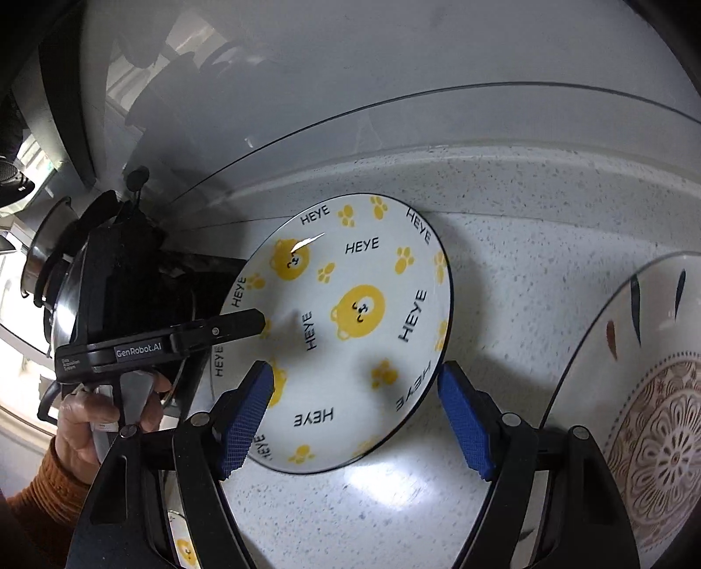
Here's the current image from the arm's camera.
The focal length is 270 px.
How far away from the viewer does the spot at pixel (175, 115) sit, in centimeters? 20.7 centimeters
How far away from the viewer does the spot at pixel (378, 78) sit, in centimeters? 12.1 centimeters
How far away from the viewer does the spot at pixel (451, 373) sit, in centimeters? 10.0 centimeters
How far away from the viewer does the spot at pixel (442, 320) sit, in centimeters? 12.0 centimeters
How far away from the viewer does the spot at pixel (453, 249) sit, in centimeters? 16.5 centimeters
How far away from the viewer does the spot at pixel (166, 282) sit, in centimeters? 30.1 centimeters
